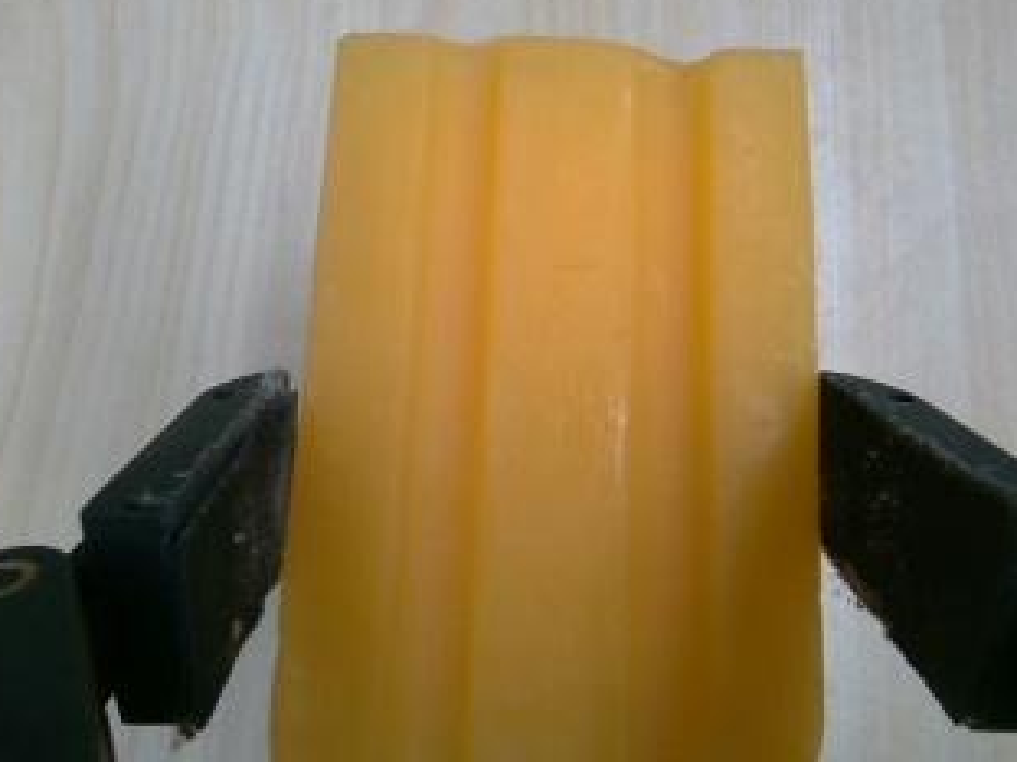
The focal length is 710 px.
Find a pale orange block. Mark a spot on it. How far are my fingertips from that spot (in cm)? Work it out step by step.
Where the fingertips would meet: at (551, 410), depth ≈ 11.2 cm
Pale orange block: at (551, 590), depth ≈ 7.7 cm
Ahead = object depth − fingertip depth = 7.7 − 11.2 = -3.5 cm
Right of the fingertips ≈ -0.3 cm
Down from the fingertips ≈ 1.8 cm
Straight-line distance = √(ahead² + right² + down²) = √((-3.5)² + (-0.3)² + 1.8²) = 3.9 cm
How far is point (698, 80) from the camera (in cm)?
10.4
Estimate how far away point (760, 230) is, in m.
0.098
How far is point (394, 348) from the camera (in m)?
0.087
